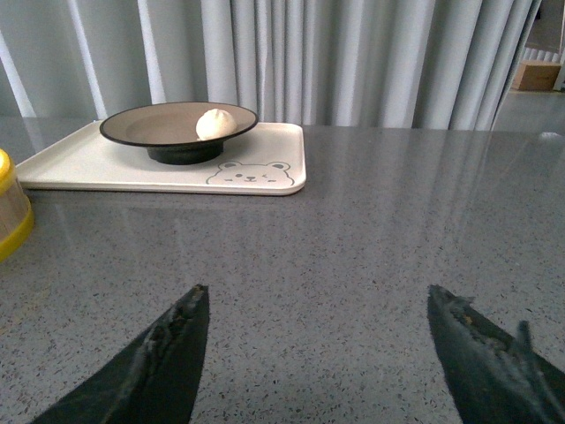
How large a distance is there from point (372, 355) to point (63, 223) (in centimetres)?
33.2

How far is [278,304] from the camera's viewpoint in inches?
10.55

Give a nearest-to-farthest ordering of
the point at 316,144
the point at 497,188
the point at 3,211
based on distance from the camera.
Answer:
1. the point at 3,211
2. the point at 497,188
3. the point at 316,144

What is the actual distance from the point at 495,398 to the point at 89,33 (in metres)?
0.75

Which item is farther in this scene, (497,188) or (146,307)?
(497,188)

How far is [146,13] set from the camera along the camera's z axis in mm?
582

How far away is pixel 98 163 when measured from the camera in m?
0.50

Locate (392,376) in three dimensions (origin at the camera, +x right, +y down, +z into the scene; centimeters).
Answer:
(6.8, 9.9, 21.6)

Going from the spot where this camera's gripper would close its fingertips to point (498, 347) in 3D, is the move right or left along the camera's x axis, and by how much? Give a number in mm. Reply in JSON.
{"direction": "right", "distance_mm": 37}

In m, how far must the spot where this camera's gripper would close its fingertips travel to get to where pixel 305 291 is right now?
0.18

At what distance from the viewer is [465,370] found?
8.0cm

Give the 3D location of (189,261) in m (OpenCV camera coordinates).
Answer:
(-0.083, 0.040, 0.312)

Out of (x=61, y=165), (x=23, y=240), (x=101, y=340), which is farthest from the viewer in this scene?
(x=61, y=165)

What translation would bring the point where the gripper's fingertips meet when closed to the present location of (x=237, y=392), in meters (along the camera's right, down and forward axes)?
(-0.035, 0.081, 0.104)

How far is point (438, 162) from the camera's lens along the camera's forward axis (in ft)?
1.78

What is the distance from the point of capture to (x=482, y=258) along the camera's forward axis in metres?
0.33

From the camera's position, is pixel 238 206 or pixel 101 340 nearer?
pixel 101 340

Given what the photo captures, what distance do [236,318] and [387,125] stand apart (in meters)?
0.59

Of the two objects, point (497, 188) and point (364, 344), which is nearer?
point (364, 344)

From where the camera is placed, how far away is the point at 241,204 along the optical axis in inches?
15.97

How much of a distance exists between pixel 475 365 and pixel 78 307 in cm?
27.1

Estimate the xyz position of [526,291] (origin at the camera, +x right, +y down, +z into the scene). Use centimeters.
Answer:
(20.2, 6.2, 28.8)

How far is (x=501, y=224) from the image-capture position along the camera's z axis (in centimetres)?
38.0

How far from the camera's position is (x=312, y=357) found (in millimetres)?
227

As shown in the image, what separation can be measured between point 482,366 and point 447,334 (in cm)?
1.3

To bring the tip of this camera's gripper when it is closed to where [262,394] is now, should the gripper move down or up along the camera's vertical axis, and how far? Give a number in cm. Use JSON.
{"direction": "down", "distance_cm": 8.2}

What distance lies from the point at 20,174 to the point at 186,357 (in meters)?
0.50
